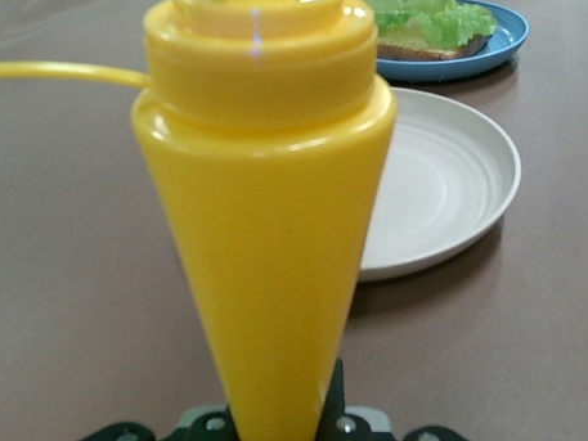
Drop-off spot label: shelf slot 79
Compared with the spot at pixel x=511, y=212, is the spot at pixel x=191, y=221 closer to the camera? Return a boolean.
true
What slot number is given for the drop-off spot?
Slot 79
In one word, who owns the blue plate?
Unknown
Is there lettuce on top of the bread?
Yes, there is.
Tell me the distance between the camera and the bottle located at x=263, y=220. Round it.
about 8 cm
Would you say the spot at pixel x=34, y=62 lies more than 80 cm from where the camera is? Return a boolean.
false
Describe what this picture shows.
A yellow squeeze bottle is held upside down by a gripper over a brownish-grey surface, with an empty white plate and a blue plate of bread and lettuce behind it.
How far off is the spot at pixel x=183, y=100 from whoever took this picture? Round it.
about 7 cm
